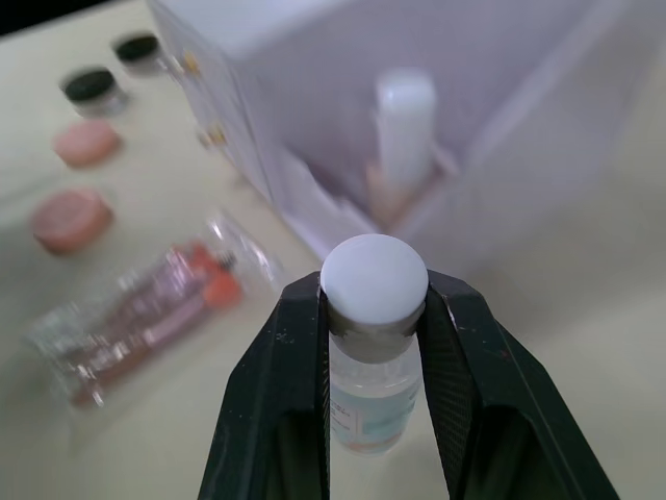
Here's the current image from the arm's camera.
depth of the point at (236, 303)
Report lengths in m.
Its depth is about 0.249 m.
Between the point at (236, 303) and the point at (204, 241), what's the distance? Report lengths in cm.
Around 6.3 cm, point to point.
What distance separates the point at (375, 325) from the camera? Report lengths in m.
Depth: 0.079 m.
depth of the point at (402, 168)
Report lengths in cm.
I'd say 17.3 cm.
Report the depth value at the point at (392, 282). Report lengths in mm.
That's 84 mm.
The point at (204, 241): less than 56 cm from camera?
Yes
